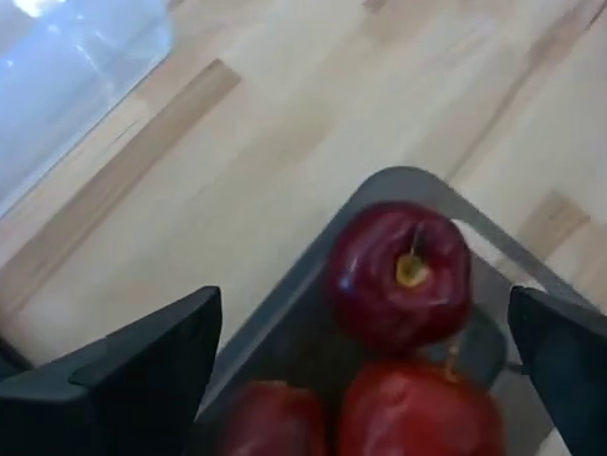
What's the distance to the spot at pixel (401,228) from the camera position?
Around 16.7cm.
Which is more close to camera, the spot at pixel (134,74) or the spot at pixel (115,343)?
The spot at pixel (115,343).
Tell me how far into the scene the spot at pixel (38,133) sits, measured from the camera.
Around 25.7cm.
what depth is the spot at pixel (81,236) at
Around 24.7cm.
Taking depth into account, what's the distance between the spot at pixel (134,74) and the spot at pixel (81,236)?
Around 10.6cm.
What is the distance between the camera and the spot at pixel (228,88)?
Around 26.6cm.
Compute the depth of the spot at pixel (430,147) in camera coordinates.
Around 26.1cm.
